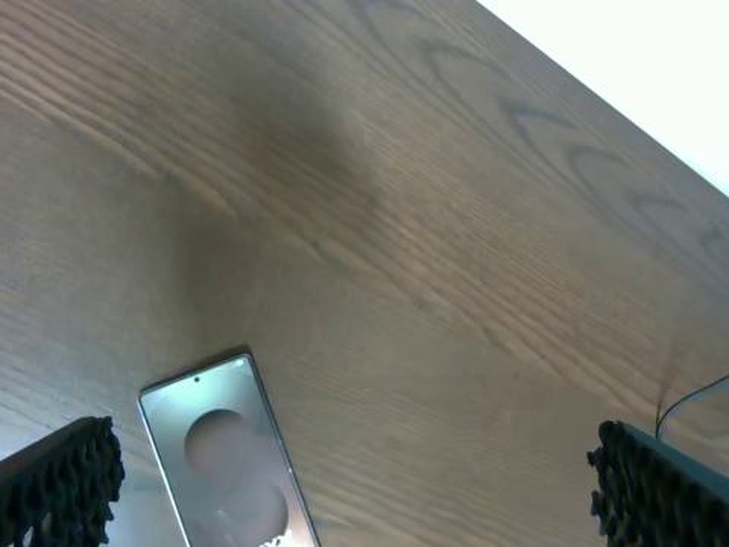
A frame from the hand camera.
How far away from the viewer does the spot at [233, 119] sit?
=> About 39.1cm.
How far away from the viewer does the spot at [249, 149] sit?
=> About 39.2cm.
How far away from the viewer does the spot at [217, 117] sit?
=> About 38.6cm.
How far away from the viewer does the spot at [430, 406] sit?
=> About 41.7cm.
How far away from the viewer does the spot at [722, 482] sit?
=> About 6.9cm.
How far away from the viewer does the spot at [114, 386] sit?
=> About 32.1cm.
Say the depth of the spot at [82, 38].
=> About 35.4cm.
